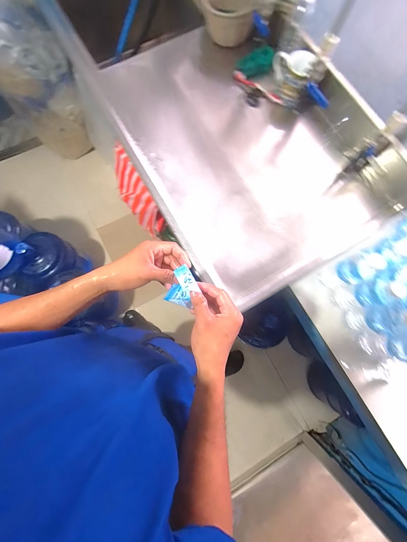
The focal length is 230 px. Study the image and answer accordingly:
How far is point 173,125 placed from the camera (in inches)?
27.41

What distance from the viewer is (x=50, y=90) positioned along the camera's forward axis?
1.095 metres

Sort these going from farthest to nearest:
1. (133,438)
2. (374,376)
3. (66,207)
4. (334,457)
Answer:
(66,207) > (334,457) > (374,376) > (133,438)

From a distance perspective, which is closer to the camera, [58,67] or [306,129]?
[306,129]

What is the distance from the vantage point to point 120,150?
3.331ft

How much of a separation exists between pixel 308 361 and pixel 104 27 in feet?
6.416

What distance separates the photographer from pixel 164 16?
965 mm

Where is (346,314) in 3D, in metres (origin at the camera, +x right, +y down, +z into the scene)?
(0.388, 0.118, 0.635)

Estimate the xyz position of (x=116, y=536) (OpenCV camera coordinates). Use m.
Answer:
(-0.058, 0.176, 0.155)

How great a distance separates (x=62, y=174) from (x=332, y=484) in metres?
2.620

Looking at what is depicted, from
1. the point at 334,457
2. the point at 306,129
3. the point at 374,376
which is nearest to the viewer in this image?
the point at 374,376

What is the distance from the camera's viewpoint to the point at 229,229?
2.260 feet

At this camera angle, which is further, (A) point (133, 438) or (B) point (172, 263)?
(B) point (172, 263)

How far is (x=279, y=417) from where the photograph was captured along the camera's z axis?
1.436 metres

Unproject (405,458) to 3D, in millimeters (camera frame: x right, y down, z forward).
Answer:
(519, 482, 601)

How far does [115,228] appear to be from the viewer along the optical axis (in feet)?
5.092

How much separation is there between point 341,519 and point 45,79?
2.749 meters

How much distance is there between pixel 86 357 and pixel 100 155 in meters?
1.578

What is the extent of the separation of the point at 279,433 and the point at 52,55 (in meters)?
2.251

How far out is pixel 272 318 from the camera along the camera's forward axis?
3.344 feet

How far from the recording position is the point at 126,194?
112.2cm

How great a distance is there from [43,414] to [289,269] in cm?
59.4

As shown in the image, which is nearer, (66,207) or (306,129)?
(306,129)
